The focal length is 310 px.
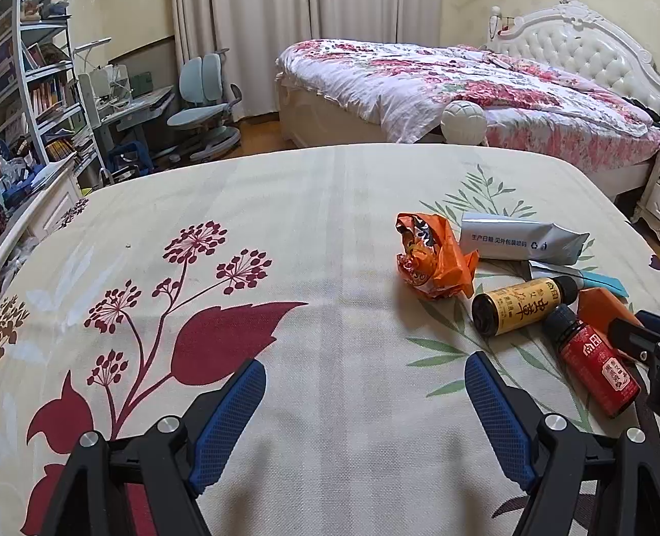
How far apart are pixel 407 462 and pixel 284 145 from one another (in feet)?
7.30

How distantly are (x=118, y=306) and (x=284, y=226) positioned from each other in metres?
0.14

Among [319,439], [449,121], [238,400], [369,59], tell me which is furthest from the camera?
[369,59]

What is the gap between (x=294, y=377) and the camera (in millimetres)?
147

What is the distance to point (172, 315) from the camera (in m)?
0.18

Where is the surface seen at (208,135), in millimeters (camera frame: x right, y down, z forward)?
(-983, -1051, 2191)

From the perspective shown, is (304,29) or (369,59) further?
(304,29)

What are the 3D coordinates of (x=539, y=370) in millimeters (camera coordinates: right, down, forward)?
(108, 54, 130)

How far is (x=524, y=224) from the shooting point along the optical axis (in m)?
0.17

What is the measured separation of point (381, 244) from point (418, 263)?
6.7 centimetres

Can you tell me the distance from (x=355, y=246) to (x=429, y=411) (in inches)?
4.83

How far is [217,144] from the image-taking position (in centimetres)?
208.9

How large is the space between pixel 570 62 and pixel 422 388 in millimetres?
2680

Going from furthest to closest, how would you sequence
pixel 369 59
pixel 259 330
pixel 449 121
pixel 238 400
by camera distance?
1. pixel 369 59
2. pixel 449 121
3. pixel 259 330
4. pixel 238 400

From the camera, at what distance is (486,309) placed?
0.14 meters

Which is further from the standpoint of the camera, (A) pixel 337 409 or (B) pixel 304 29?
(B) pixel 304 29

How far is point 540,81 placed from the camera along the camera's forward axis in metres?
1.01

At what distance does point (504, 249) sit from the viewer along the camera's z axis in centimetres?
17.9

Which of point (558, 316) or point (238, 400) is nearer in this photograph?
point (238, 400)

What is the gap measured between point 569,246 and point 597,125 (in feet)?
3.37

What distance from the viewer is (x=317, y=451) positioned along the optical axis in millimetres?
118

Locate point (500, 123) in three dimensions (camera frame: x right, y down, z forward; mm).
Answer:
(368, -326, 564)

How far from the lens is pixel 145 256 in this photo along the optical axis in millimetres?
235
